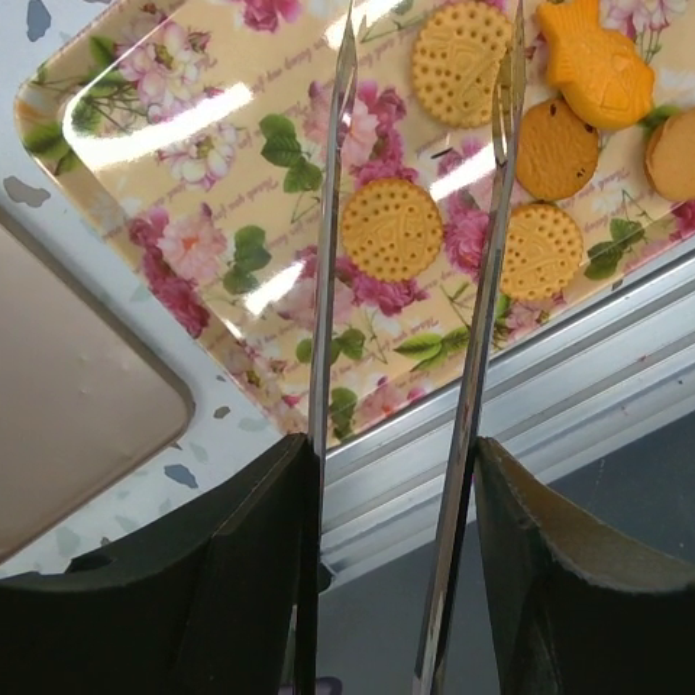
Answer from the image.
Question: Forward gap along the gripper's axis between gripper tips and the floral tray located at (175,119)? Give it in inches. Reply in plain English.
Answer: Approximately 6.3 inches.

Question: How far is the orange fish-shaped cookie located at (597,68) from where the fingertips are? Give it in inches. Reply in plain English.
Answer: 7.1 inches away.

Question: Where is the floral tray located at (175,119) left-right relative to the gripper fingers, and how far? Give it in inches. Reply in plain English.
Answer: 3.9 inches to the left to line up with the floral tray located at (175,119).

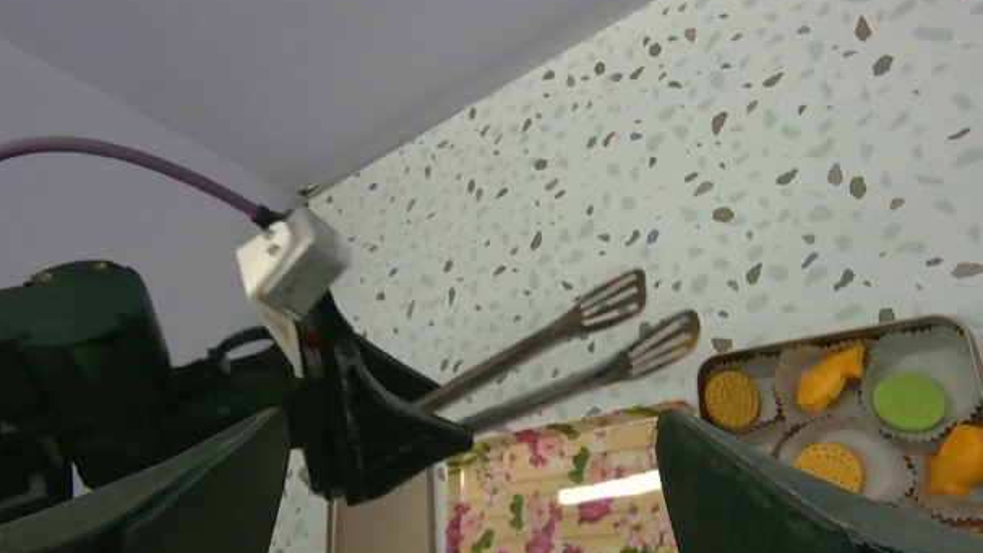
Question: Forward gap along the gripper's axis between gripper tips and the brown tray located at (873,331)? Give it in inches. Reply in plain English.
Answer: Approximately 8.6 inches.

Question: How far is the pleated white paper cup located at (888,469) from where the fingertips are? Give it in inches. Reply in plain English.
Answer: 16.7 inches away.

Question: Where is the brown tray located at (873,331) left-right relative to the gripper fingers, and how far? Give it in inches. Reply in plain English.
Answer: 11.3 inches to the right to line up with the brown tray located at (873,331).

